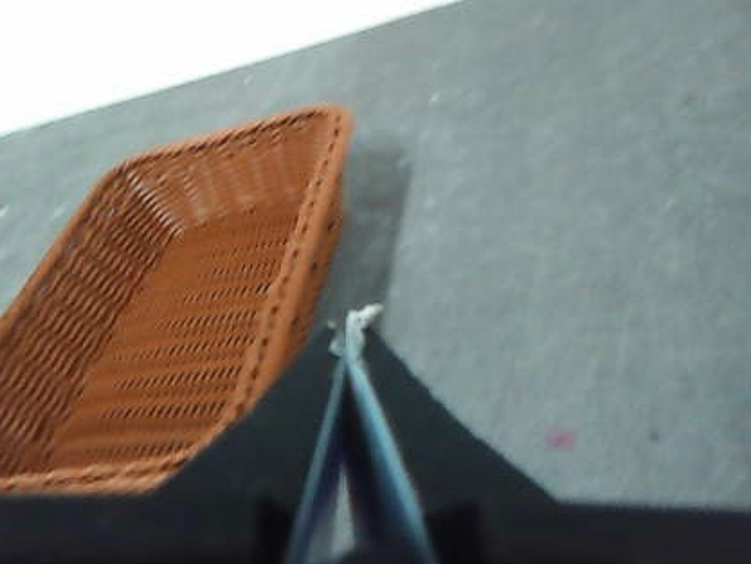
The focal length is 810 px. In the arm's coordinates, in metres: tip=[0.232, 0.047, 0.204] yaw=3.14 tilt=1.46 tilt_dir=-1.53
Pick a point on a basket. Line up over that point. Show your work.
Basket: at (168, 305)
Spot straight below the gripper: below the image
Offset right in the image ≈ -0.178 m
Offset up in the image ≈ 0.299 m
Image right, in the arm's axes = (cos(yaw), sin(yaw)) = (cos(3.14), sin(3.14)) = (-1.000, 0.002)
Image up, in the arm's axes = (-sin(yaw), cos(yaw)) = (-0.002, -1.000)
Move = offset right × image right + offset up × image up = -0.178 × (-1.000, 0.002) + 0.299 × (-0.002, -1.000) = (0.177, -0.299) m
New position = tip + move = (0.232, 0.047) + (0.177, -0.299) = (0.409, -0.252) m
Length of the move = √(0.177² + (-0.299)²) = 0.347 m
Lined up before moving (within 0.02 m)? 0.347 ≥ 0.02, so no
